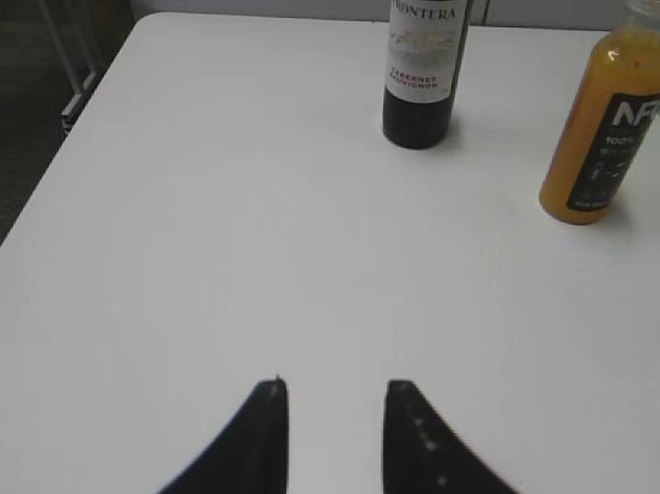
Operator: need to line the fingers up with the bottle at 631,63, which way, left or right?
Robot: Right.
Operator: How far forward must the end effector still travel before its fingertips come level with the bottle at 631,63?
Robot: 280 millimetres.
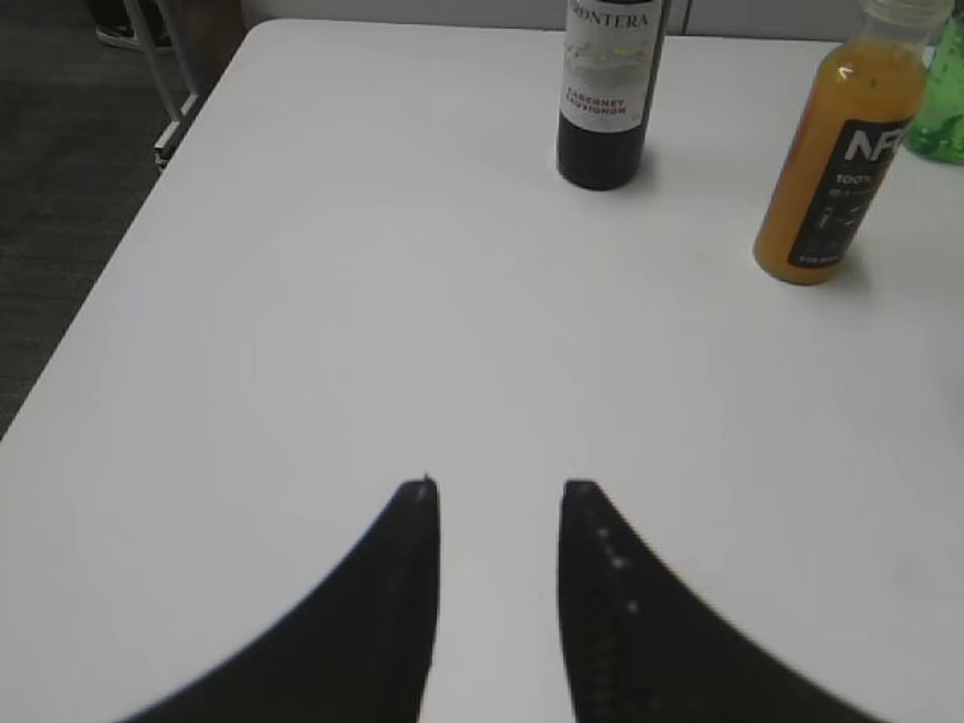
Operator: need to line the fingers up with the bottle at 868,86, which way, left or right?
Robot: Right.
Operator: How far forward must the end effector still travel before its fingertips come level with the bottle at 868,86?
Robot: 280 millimetres.
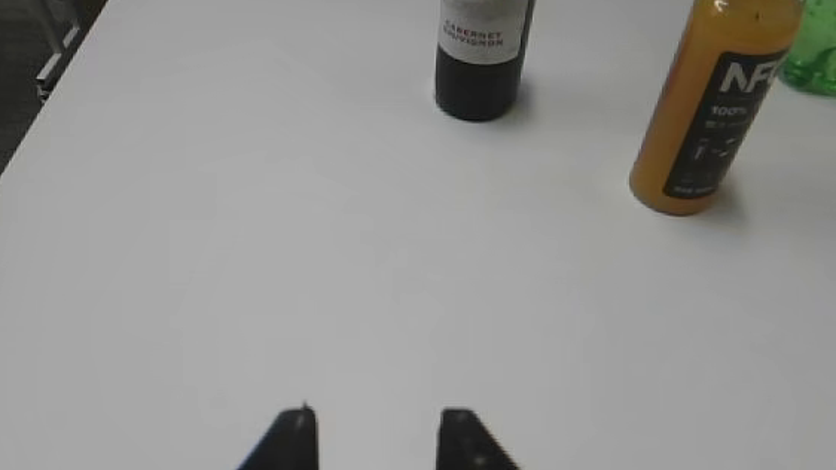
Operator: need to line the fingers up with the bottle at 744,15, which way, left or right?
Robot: Right.
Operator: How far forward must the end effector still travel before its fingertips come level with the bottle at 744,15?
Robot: 280 millimetres.
